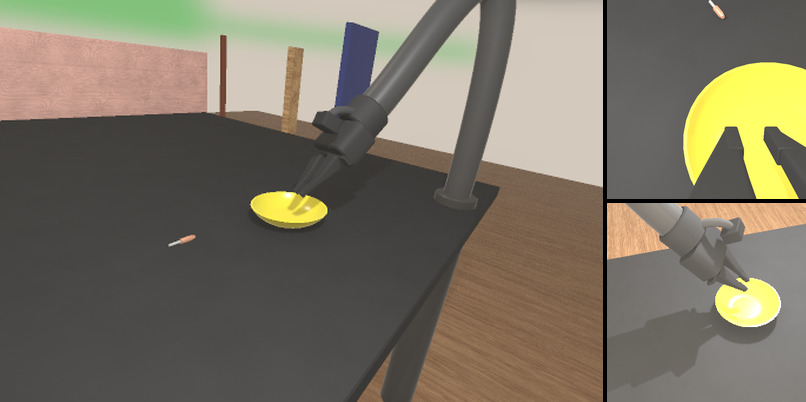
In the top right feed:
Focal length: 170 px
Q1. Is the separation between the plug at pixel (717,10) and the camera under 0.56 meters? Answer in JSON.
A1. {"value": true}

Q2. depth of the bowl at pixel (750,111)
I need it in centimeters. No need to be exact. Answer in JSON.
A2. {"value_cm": 16}

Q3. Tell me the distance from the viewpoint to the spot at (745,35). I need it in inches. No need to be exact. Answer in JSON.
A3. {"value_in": 8}

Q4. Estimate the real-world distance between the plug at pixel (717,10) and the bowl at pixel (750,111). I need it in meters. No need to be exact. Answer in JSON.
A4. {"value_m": 0.15}

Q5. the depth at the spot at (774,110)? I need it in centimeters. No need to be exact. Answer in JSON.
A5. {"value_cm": 16}

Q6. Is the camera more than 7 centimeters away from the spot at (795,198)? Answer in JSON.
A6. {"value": true}

